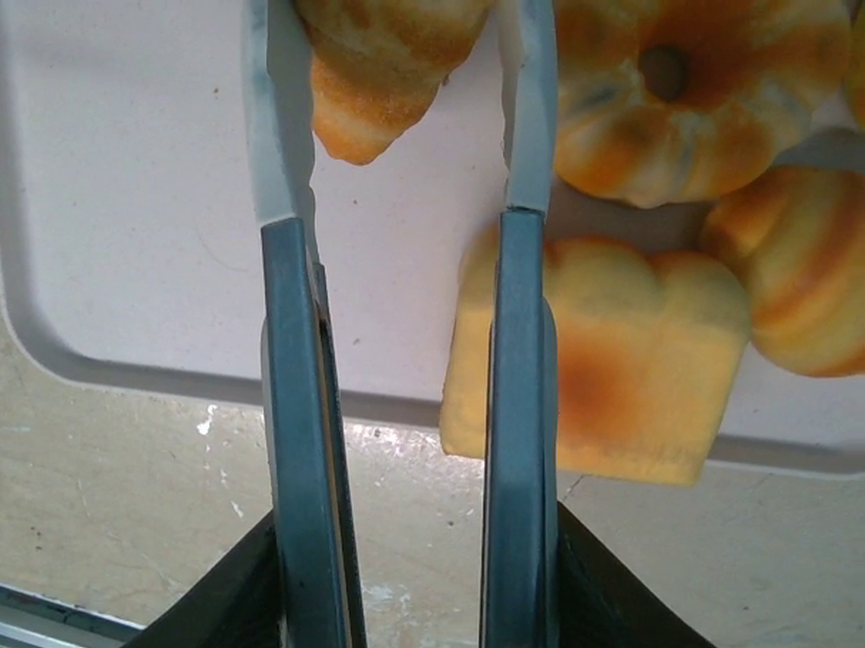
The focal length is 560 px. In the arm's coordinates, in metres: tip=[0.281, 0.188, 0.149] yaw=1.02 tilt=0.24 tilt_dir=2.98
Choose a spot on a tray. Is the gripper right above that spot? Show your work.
Tray: pixel (113, 120)
Where the gripper would land: (445, 365)
Offset right in the image ≈ -0.135 m
Offset up in the image ≈ 0.086 m
Image right, in the arm's axes = (cos(yaw), sin(yaw)) = (cos(1.02), sin(1.02)) = (0.523, 0.852)
Image up, in the arm's axes = (-sin(yaw), cos(yaw)) = (-0.852, 0.523)
Move = offset right × image right + offset up × image up = -0.135 × (0.523, 0.852) + 0.086 × (-0.852, 0.523) = (-0.144, -0.070) m
Goal = tip + move = (0.281, 0.188) + (-0.144, -0.070) = (0.137, 0.118) m
Length of the move = √((-0.144)² + (-0.070)²) = 0.160 m
Lined up (within 0.02 m)? 0.160 ≥ 0.02, so no
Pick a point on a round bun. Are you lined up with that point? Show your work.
Round bun: pixel (758, 63)
Where the gripper would land: (445, 365)
Offset right in the image ≈ 0.089 m
Offset up in the image ≈ 0.090 m
Image right, in the arm's axes = (cos(yaw), sin(yaw)) = (cos(1.02), sin(1.02)) = (0.523, 0.852)
Image up, in the arm's axes = (-sin(yaw), cos(yaw)) = (-0.852, 0.523)
Move = offset right × image right + offset up × image up = 0.089 × (0.523, 0.852) + 0.090 × (-0.852, 0.523) = (-0.030, 0.123) m
Goal = tip + move = (0.281, 0.188) + (-0.030, 0.123) = (0.251, 0.311) m
Length of the move = √((-0.030)² + 0.123²) = 0.127 m
Lined up (within 0.02 m)? 0.127 ≥ 0.02, so no
